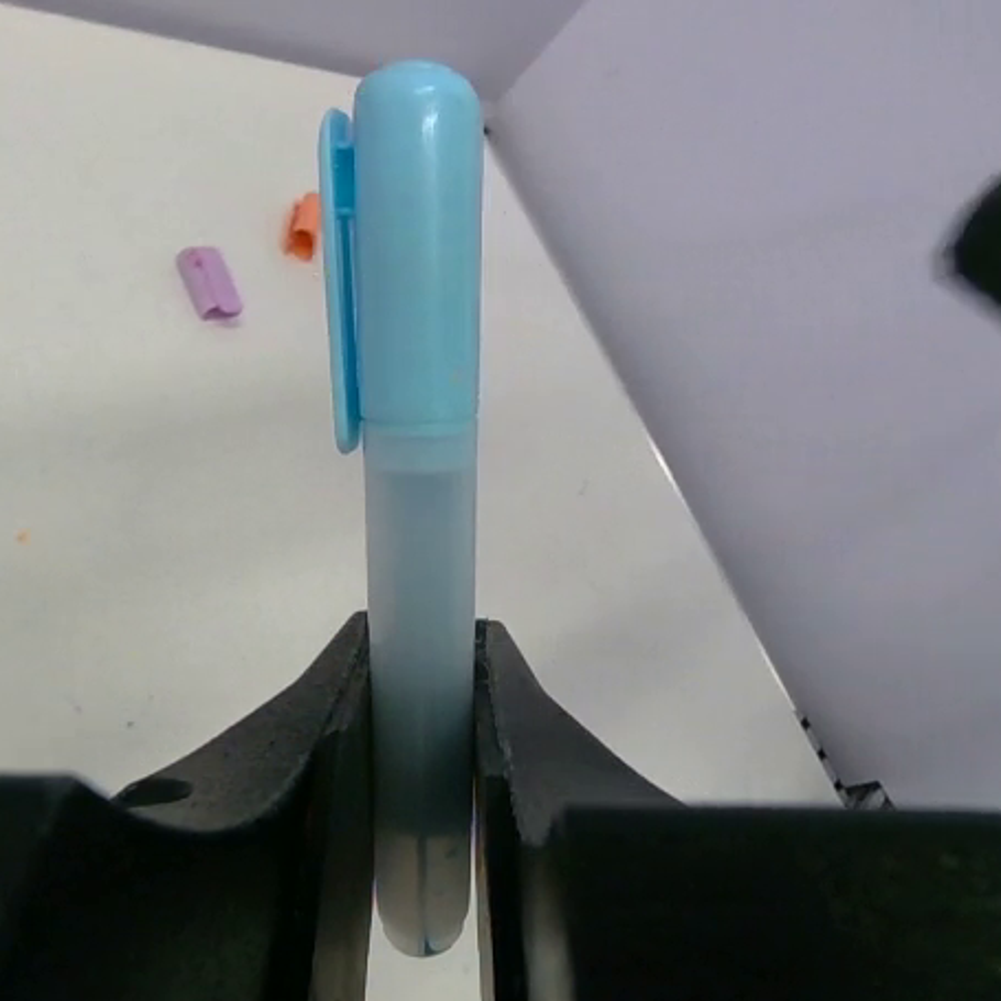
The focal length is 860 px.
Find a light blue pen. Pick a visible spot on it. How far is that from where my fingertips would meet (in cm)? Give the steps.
Where the fingertips would meet: pixel (433, 636), depth ≈ 14.9 cm
Light blue pen: pixel (399, 166), depth ≈ 9.3 cm
Forward = object depth - fingertip depth = 9.3 - 14.9 = -5.6 cm
Right of the fingertips ≈ -0.1 cm
Down from the fingertips ≈ -5.7 cm
Straight-line distance = √(forward² + right² + down²) = √((-5.6)² + (-0.1)² + (-5.7)²) = 8.0 cm
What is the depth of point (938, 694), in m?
0.686
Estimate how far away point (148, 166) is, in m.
0.483
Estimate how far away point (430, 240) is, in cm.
9.5
